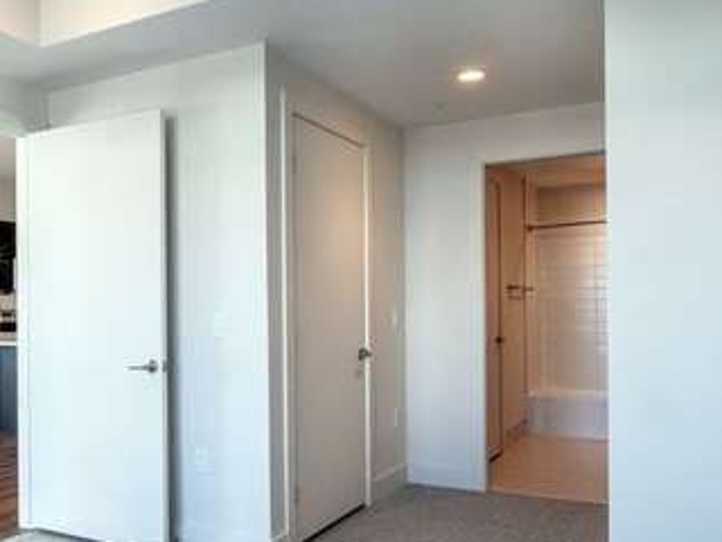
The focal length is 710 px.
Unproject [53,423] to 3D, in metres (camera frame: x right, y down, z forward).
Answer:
(-1.57, 0.78, 3.44)

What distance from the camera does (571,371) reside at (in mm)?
7238

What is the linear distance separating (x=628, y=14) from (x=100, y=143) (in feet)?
7.46

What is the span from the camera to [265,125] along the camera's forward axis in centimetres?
313

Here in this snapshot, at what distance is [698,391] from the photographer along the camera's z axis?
243 centimetres

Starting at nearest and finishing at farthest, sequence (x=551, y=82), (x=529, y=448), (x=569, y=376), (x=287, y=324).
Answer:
1. (x=287, y=324)
2. (x=551, y=82)
3. (x=529, y=448)
4. (x=569, y=376)

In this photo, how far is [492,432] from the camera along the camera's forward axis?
5.30 m

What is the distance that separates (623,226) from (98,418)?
2428mm

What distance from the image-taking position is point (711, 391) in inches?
95.1

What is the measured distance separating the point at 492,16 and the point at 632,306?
1292mm

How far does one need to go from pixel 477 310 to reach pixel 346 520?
156cm

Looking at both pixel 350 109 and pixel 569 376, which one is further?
pixel 569 376

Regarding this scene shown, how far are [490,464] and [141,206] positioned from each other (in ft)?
10.4

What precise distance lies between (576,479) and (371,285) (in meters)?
2.00

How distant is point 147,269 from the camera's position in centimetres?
318

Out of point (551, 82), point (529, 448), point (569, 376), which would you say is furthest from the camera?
point (569, 376)

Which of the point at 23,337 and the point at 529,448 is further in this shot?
the point at 529,448

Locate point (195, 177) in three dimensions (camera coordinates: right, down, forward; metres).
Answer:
(-0.79, -0.44, 3.30)

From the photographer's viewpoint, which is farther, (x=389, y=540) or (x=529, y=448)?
(x=529, y=448)

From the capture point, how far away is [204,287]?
3268mm

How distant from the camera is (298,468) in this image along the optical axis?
337cm

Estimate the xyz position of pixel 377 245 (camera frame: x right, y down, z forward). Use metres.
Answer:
(0.08, -0.15, 4.35)

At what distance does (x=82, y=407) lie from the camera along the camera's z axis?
3.35 m
